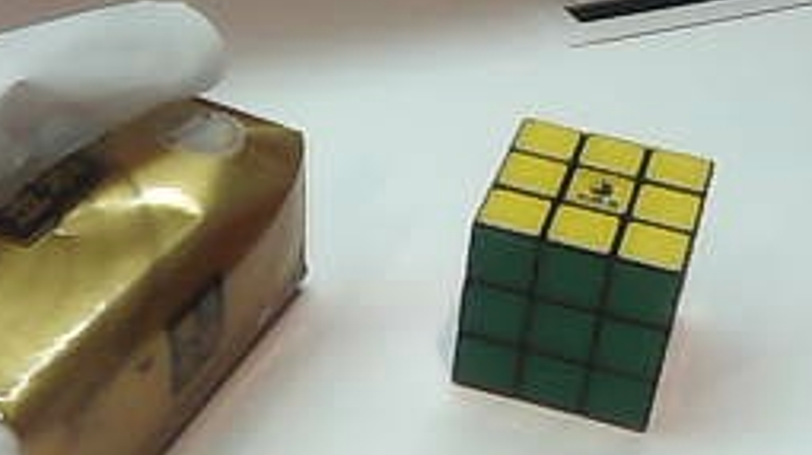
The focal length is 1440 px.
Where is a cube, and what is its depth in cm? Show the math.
Location: (587, 217)
Endpoints: (540, 402), (609, 137)
Size in pixels = √((609 - 540)² + (402 - 137)²) = 274 px
Physical size ≈ 7.7 cm
Depth = focal length · physical size / size in pixels = 1440 · 7.7 / 274 = 40.5 cm
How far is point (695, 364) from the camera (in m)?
0.430
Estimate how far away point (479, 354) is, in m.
0.404
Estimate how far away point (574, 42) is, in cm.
57.0
